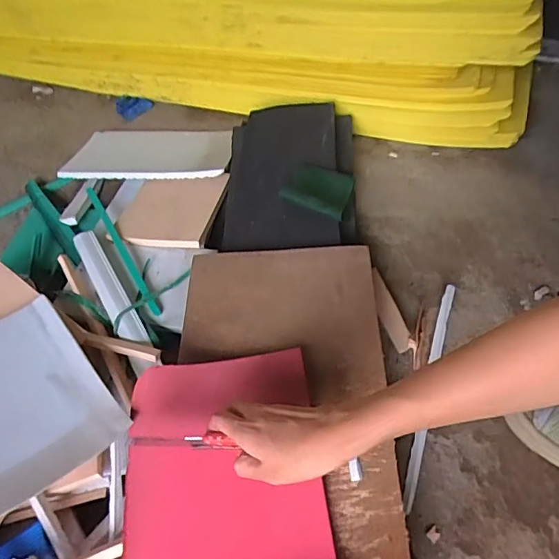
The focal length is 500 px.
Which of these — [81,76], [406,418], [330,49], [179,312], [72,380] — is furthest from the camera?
[81,76]

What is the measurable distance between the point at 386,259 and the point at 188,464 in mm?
387

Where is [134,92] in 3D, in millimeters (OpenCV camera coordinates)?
(-288, -372, 998)

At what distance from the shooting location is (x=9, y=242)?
76.9 centimetres

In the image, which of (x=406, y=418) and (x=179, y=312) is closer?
(x=406, y=418)

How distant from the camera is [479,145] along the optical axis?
2.733ft

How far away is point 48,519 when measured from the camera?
1.534 ft

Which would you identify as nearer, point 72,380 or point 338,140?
point 72,380

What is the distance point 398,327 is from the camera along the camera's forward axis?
618mm

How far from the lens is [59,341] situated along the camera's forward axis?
1.835 ft

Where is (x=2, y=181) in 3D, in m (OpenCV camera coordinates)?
(-0.498, -0.177, 0.899)

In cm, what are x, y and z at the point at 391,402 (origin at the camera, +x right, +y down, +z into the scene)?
(8.1, 8.9, 36.4)

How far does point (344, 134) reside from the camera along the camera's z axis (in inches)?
34.05

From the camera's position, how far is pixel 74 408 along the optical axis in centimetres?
49.9

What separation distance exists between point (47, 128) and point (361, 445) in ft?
2.984

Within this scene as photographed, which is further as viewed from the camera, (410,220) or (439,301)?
(410,220)

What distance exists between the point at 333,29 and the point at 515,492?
69.7cm

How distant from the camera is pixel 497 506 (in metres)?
0.511

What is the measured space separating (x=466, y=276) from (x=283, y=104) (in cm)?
45.0

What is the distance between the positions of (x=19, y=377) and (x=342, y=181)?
47.2 cm

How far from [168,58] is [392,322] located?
0.633m

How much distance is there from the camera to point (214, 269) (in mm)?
632

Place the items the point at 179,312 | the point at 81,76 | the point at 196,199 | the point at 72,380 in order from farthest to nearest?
the point at 81,76
the point at 196,199
the point at 179,312
the point at 72,380
